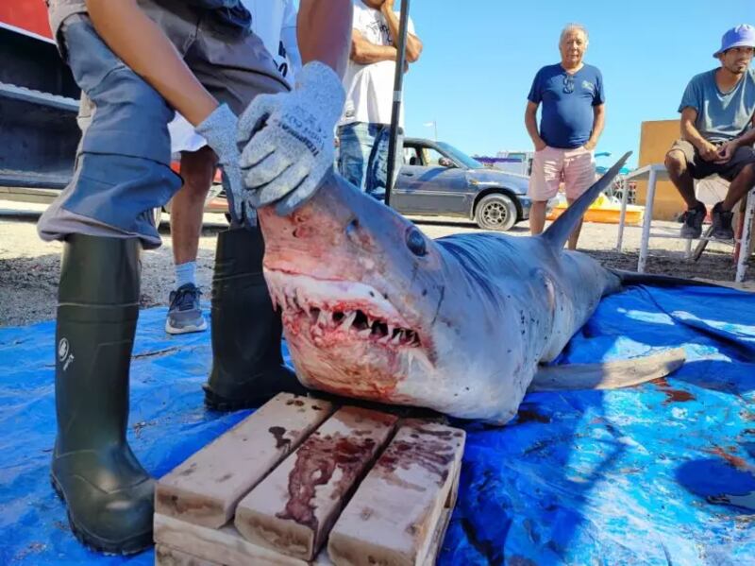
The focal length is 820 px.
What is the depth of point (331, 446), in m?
1.020
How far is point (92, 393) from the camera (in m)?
1.027
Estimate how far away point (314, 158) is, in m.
0.919
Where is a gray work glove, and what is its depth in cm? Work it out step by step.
Location: (291, 139)
Edge pixels: (260, 205), (323, 63)
Size in the image = sqrt((323 - 260)^2 + (205 - 63)^2) = 155 px
Real size ≈ 17.3 cm
Depth = focal length * real size / size in the image = 820 * 17.3 / 155 = 91.5 cm
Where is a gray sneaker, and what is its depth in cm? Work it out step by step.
Location: (185, 311)
Edge pixels: (182, 334), (188, 283)
Size in the image = sqrt((188 - 182)^2 + (334 - 283)^2) = 51 px
Real size ≈ 11.8 cm
Depth = focal length * real size / size in the image = 820 * 11.8 / 51 = 189.7 cm
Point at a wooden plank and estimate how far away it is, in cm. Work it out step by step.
Location: (238, 461)
Edge pixels: (162, 514), (323, 401)
Size in the image = sqrt((323 - 162)^2 + (514 - 401)^2) = 197 px
Real size ≈ 23.1 cm
Depth = focal length * real size / size in the image = 820 * 23.1 / 197 = 96.2 cm
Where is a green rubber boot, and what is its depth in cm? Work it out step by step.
Location: (97, 396)
Edge pixels: (92, 237), (106, 552)
Size in the image = sqrt((106 - 92)^2 + (552 - 237)^2) = 315 px
Real size ≈ 39.4 cm
Depth = focal length * real size / size in the image = 820 * 39.4 / 315 = 102.6 cm
